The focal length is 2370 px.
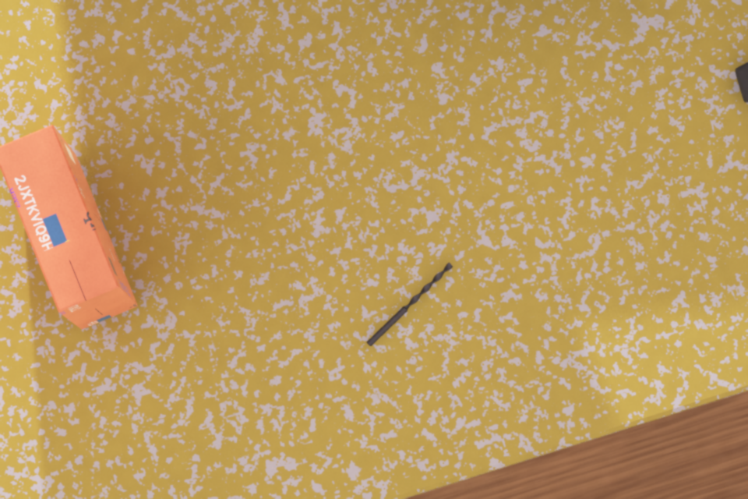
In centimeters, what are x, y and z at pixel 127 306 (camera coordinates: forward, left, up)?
(109.6, 11.4, -2.6)

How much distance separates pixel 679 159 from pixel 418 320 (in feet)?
0.474

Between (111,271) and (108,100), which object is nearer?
(111,271)

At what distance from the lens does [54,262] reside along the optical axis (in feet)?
3.374

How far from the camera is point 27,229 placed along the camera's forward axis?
3.380 feet

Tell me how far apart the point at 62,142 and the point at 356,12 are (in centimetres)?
16.2

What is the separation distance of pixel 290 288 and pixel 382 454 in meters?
0.089

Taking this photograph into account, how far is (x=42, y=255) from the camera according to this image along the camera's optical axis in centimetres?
102.9

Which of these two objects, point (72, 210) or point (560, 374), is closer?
point (72, 210)

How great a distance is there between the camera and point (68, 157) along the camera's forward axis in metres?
1.046

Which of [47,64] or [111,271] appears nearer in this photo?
[111,271]

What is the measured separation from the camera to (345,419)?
110.2 cm

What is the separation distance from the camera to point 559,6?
1.127 m

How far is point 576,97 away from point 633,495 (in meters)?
0.944

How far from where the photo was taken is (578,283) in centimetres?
111.0

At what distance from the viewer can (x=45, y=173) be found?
40.68 inches

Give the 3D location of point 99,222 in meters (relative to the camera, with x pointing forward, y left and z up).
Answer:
(1.078, 0.125, 0.012)
